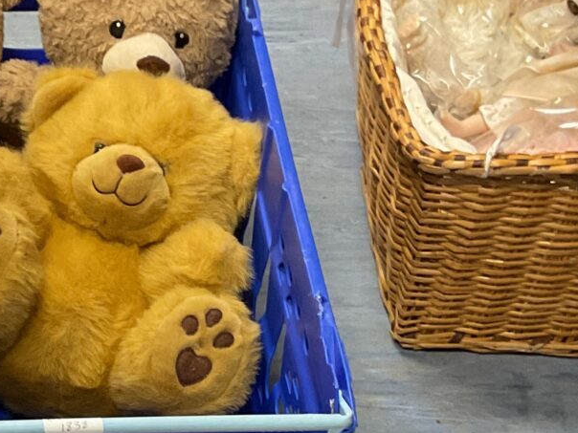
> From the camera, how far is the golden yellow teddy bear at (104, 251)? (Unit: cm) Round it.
Approx. 155 cm
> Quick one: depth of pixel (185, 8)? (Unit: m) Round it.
Approx. 1.63 m
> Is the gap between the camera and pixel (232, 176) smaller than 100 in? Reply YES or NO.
YES
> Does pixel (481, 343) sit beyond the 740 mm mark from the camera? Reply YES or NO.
YES
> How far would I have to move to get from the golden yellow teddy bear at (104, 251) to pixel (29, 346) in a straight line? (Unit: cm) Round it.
Approx. 9 cm
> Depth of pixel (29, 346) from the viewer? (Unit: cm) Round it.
Approx. 155 cm
